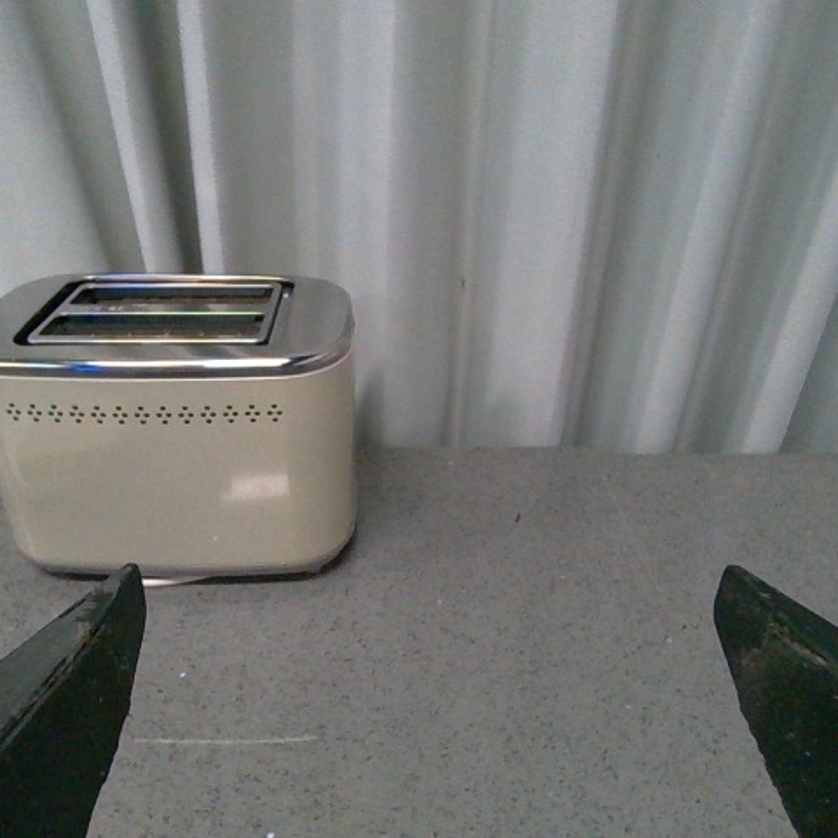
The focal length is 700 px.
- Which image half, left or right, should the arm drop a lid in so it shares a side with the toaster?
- left
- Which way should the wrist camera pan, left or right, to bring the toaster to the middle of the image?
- left
